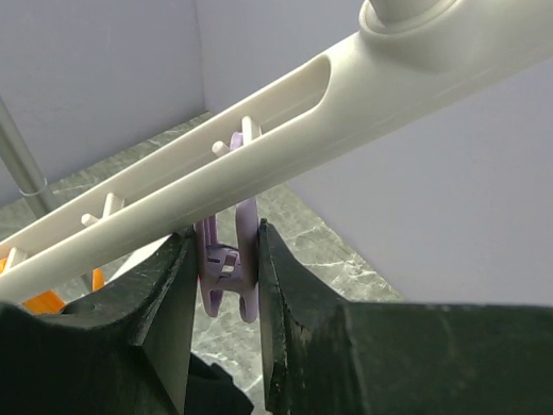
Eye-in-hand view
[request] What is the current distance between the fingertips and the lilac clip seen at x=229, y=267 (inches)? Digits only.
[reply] 0.6
